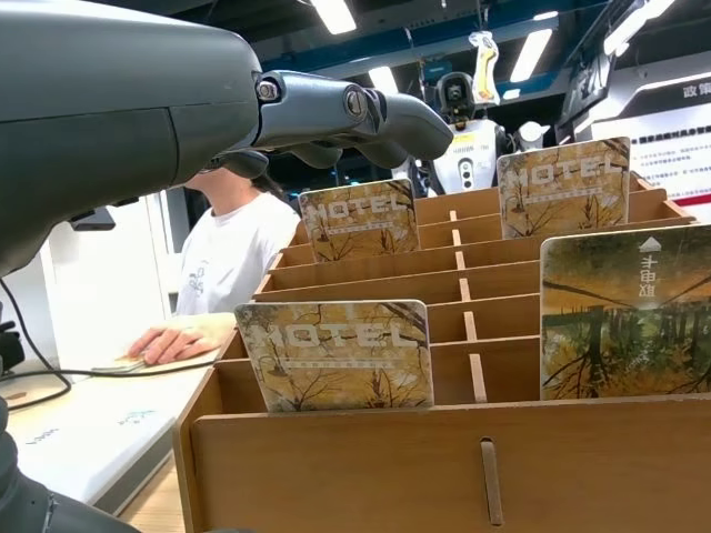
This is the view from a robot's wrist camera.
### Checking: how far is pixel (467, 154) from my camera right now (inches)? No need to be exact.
The camera is 76 in from pixel (467, 154).

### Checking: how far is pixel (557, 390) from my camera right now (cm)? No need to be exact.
Somewhere near 14 cm.

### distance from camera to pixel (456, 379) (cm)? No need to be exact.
Close to 15 cm.

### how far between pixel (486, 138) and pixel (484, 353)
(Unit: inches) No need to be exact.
Straight line: 75 in.

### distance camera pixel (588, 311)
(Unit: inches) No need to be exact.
Looks like 5 in.

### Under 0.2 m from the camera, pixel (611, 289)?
yes

